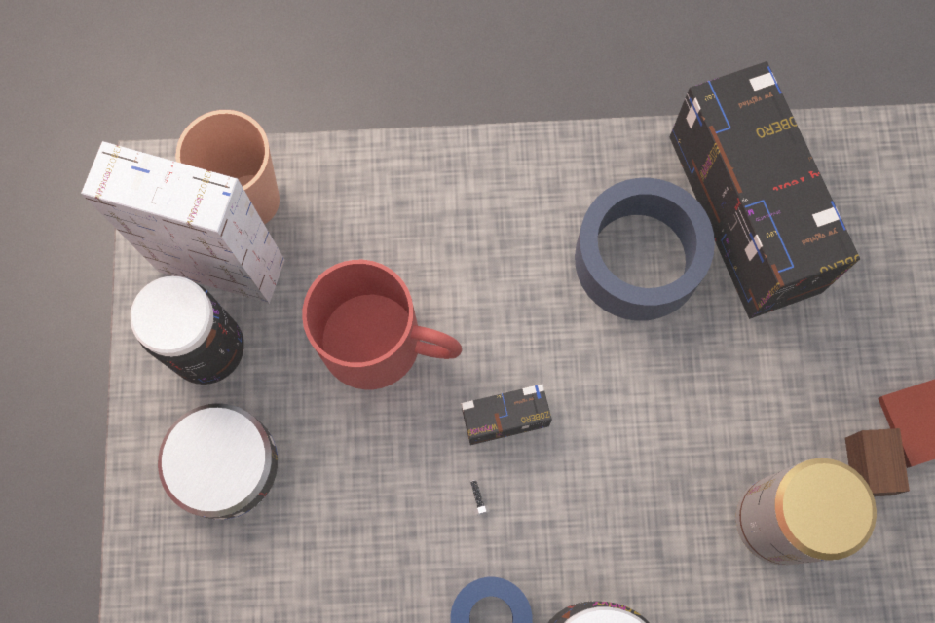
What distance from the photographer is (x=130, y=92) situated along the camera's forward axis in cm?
170.0

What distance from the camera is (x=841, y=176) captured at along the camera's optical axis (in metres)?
0.896

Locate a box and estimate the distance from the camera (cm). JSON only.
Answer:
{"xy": [185, 221], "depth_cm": 70.4}

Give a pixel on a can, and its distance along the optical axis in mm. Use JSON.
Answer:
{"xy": [217, 461], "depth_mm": 808}

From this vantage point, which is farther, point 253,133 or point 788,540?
point 253,133

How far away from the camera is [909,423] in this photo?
2.737 ft

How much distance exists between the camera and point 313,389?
2.810 feet

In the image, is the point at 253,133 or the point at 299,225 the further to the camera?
the point at 299,225

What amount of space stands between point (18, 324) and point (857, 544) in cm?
129.4

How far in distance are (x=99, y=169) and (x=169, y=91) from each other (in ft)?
3.416

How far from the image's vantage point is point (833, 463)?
71.6 centimetres

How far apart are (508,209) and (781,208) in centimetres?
21.9

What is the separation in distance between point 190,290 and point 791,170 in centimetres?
44.3

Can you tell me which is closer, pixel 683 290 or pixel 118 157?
pixel 118 157

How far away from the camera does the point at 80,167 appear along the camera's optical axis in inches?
65.72

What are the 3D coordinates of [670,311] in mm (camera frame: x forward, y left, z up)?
(856, -160, 0)

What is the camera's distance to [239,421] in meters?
0.816

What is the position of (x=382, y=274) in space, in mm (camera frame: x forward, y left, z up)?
(804, 63, 28)

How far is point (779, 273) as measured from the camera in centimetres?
77.9
